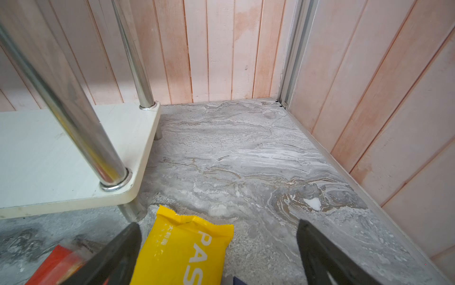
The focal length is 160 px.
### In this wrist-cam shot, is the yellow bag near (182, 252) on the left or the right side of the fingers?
left

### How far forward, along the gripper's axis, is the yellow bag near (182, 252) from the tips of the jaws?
0.029 meters

